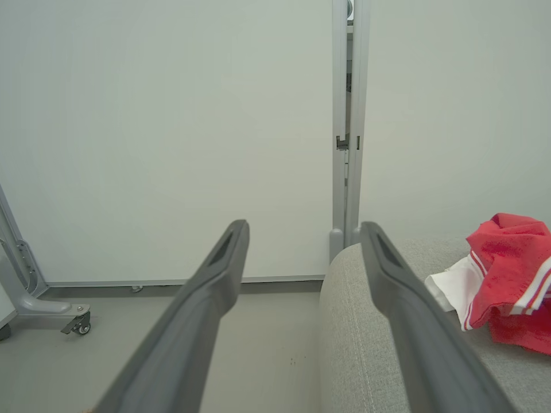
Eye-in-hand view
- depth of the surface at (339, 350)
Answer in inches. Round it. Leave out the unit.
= 14
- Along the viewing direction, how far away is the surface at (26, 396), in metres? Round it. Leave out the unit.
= 0.65
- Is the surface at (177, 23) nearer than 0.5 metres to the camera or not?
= no
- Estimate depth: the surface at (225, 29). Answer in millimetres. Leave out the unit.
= 640
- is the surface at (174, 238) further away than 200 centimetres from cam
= no
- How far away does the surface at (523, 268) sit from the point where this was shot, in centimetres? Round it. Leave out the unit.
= 23
